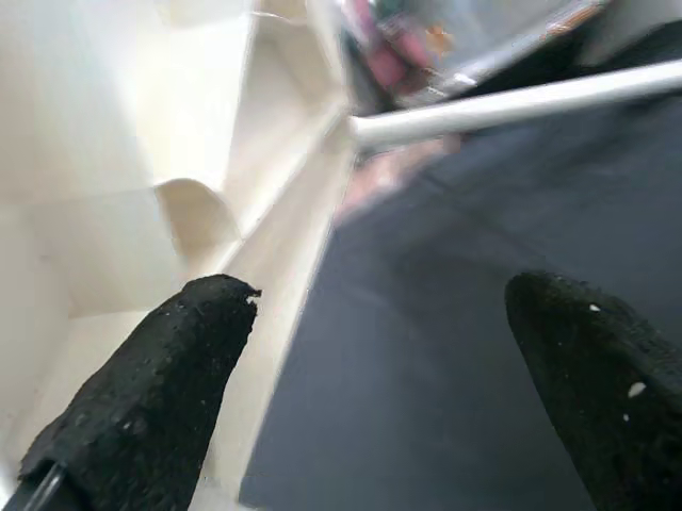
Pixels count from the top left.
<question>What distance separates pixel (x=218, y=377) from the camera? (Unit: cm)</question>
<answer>about 8.1 centimeters</answer>
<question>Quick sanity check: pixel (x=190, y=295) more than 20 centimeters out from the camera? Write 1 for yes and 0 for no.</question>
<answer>0</answer>
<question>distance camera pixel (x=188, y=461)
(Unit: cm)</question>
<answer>about 7.0 centimeters</answer>
